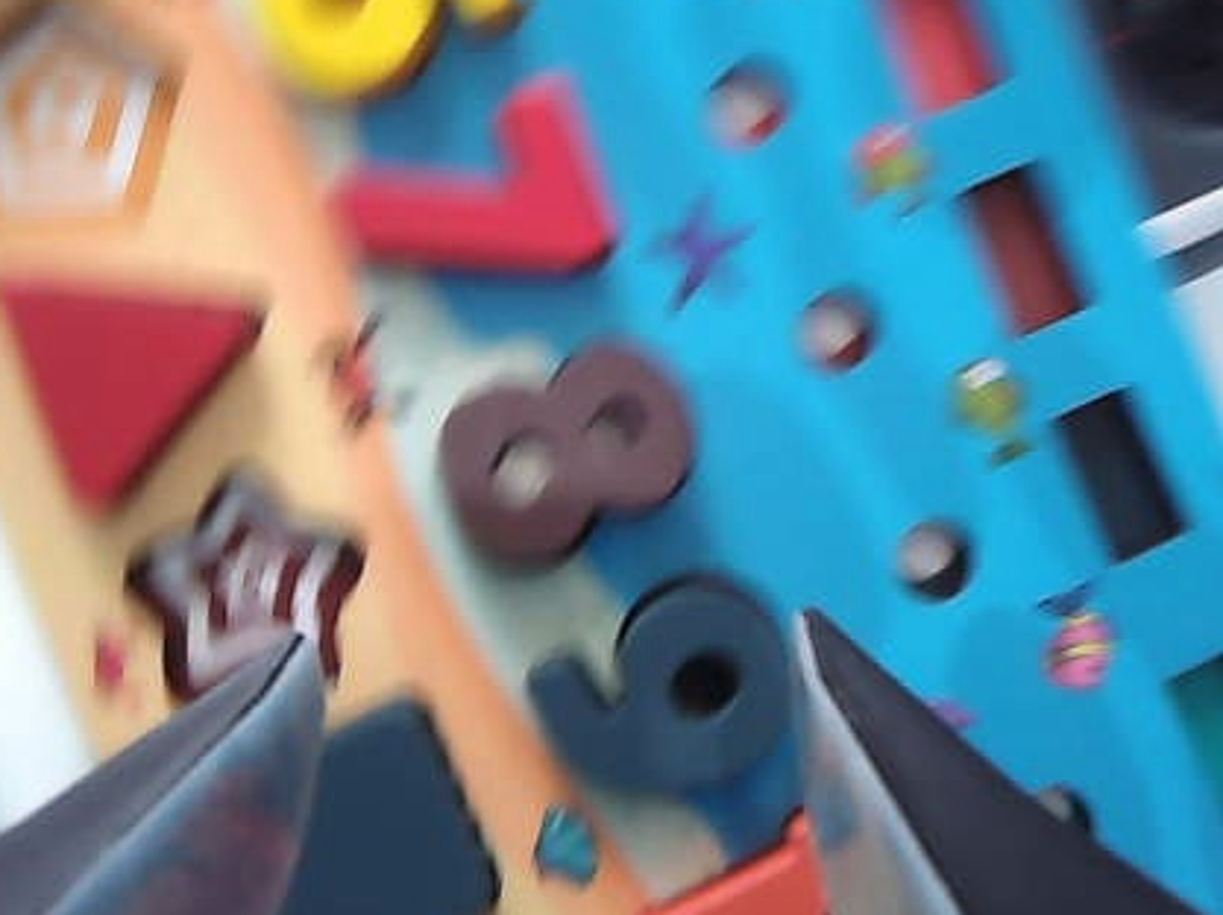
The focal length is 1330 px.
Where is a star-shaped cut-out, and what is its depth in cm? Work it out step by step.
Location: (247, 582)
Endpoints: (134, 593), (361, 564)
Apparent size = √((361 − 134)² + (593 − 564)²) = 229 px
True size ≈ 3.5 cm
Depth = focal length × true size ÷ apparent size = 1330 × 3.5 ÷ 229 = 20.3 cm
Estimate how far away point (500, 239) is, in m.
0.200
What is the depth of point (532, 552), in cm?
19.9
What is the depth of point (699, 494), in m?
0.208
